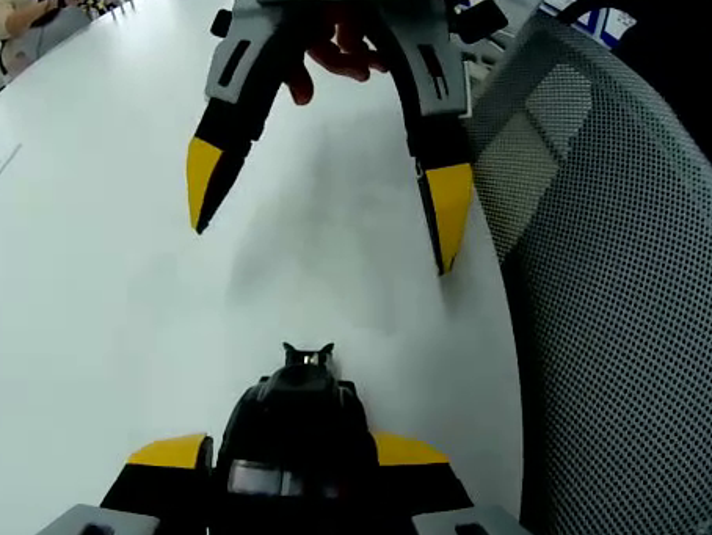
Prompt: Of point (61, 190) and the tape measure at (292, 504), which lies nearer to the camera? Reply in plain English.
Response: The tape measure at (292, 504), I think.

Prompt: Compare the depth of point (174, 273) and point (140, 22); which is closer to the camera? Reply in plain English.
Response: Point (174, 273) is closer to the camera.

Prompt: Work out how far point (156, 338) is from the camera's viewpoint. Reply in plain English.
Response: Point (156, 338) sits about 165 mm away.

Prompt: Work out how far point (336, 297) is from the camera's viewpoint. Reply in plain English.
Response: Roughly 192 mm from the viewpoint.

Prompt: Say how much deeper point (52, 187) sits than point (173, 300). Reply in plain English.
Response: That's about 48 mm.

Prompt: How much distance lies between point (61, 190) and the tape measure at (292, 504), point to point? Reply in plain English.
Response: 344 mm or so.

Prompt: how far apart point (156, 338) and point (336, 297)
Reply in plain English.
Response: The distance is about 110 mm.

